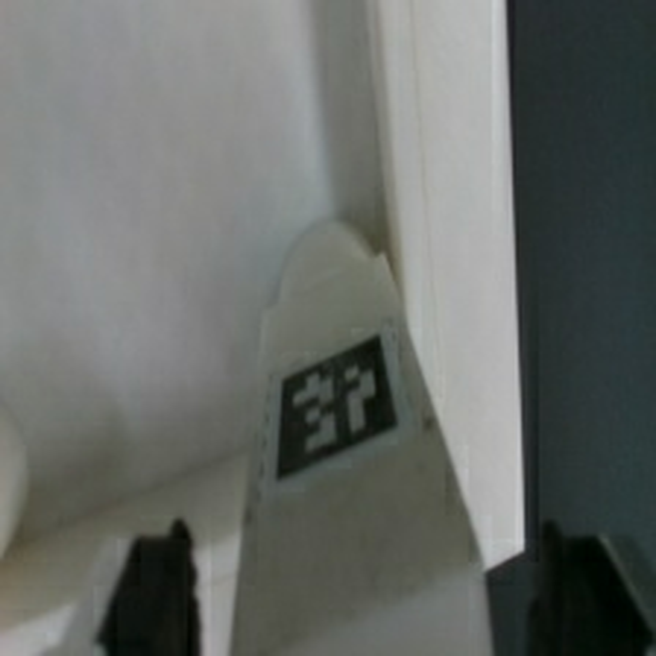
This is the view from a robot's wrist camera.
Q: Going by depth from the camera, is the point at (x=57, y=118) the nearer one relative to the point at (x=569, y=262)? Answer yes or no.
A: yes
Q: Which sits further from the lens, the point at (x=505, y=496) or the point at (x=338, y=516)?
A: the point at (x=505, y=496)
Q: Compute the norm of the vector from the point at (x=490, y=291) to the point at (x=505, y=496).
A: 3.6 cm
